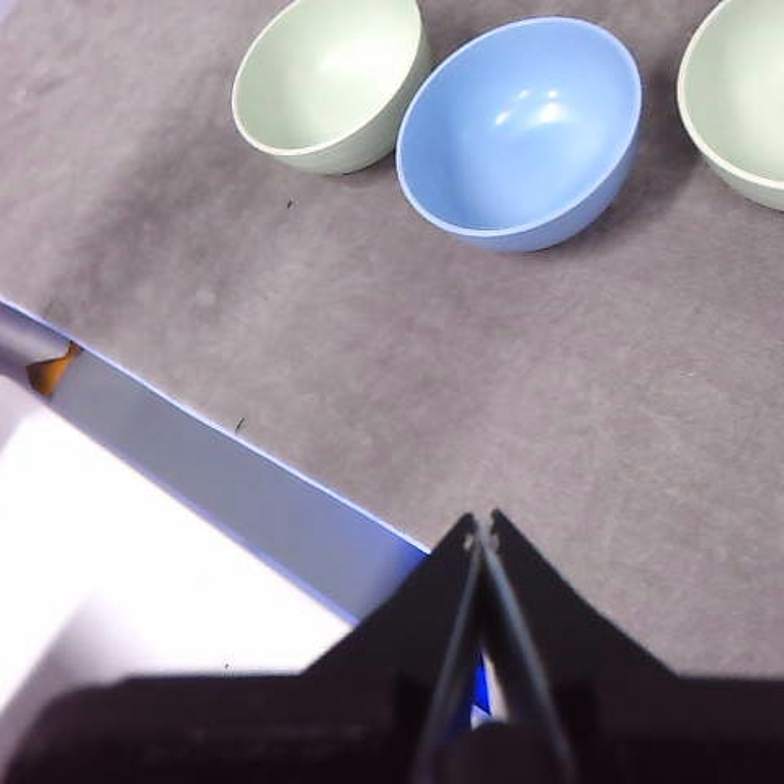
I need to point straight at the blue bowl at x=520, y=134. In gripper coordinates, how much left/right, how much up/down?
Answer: right: 2.3 centimetres, up: 5.5 centimetres
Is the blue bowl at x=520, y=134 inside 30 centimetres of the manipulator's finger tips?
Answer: no
